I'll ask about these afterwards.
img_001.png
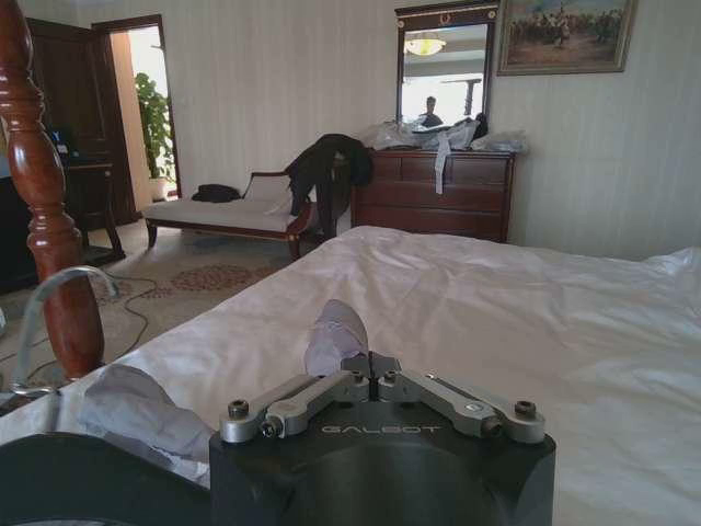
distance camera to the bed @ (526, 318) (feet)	3.2
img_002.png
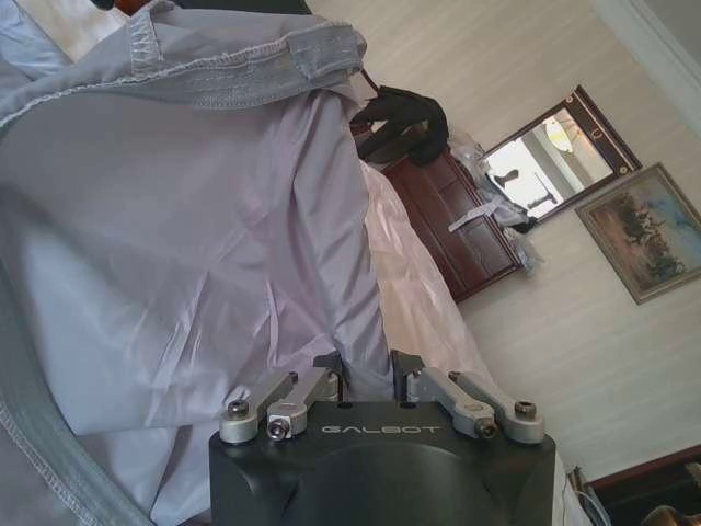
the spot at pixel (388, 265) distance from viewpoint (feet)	3.8
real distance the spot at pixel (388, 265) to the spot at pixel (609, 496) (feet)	9.8
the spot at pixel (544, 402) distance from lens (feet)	10.7
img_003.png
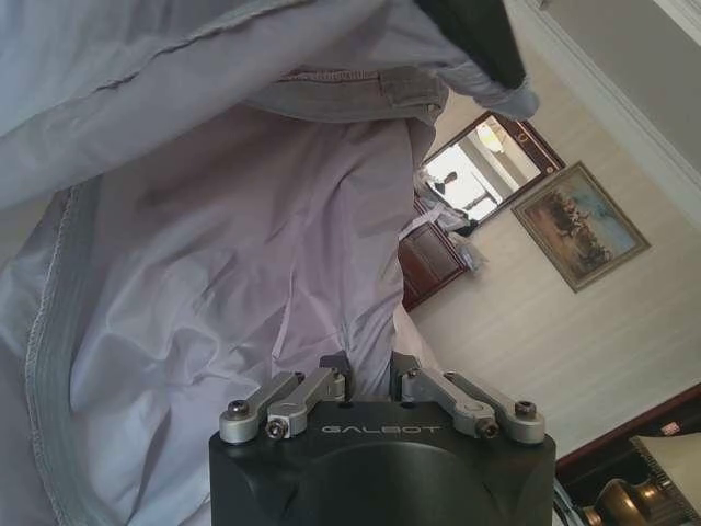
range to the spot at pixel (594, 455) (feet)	10.3
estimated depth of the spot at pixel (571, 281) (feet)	10.8
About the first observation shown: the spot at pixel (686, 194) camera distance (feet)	9.6
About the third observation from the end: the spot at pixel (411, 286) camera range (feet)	3.8
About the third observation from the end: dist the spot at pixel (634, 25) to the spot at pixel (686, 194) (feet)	3.9
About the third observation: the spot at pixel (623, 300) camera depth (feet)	10.5
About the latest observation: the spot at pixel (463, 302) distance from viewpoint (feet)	11.7
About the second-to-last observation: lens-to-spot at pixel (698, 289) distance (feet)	9.5
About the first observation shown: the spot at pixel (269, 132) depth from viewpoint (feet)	13.2
